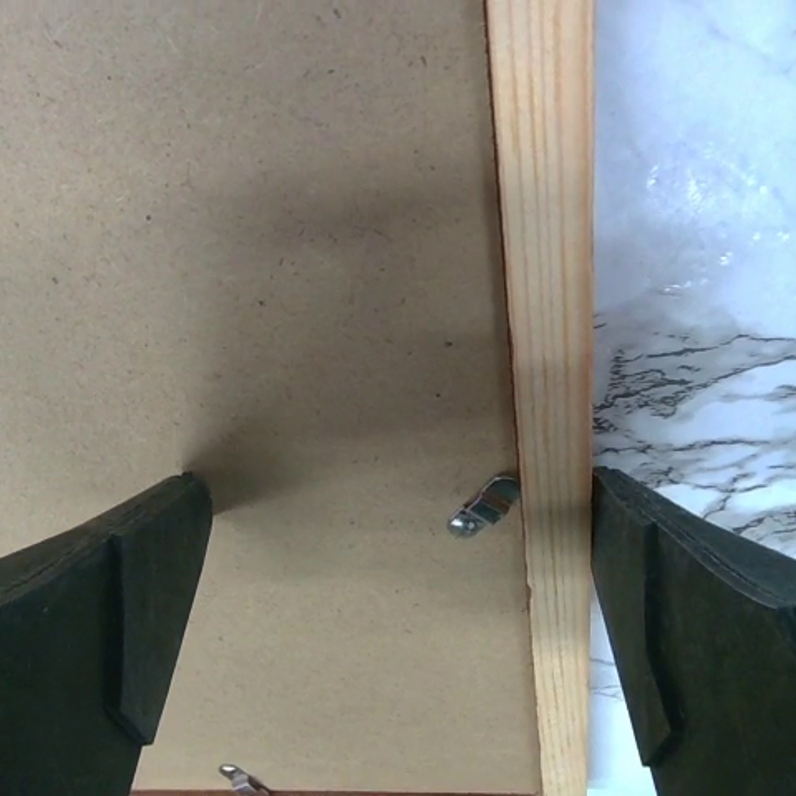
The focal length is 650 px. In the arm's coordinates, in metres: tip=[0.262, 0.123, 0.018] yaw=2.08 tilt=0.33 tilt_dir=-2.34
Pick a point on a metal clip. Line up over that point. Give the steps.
Metal clip: pixel (501, 493)
Where the gripper would land: (393, 481)
Gap right in the image: about 0.025 m
Gap up in the image: about -0.002 m
Image right, in the arm's axes = (cos(yaw), sin(yaw)) = (cos(2.08), sin(2.08)) = (-0.487, 0.873)
Image up, in the arm's axes = (-sin(yaw), cos(yaw)) = (-0.873, -0.487)
Move = gap right * image right + gap up * image up = 0.025 * (-0.487, 0.873) + (-0.002) * (-0.873, -0.487) = (-0.010, 0.023) m
New position = tip + move = (0.262, 0.123) + (-0.010, 0.023) = (0.252, 0.146) m
Distance to move = sqrt((-0.010)^2 + 0.023^2) = 0.025 m
Already lined up (within 0.02 m)? 0.025 >= 0.02, so no
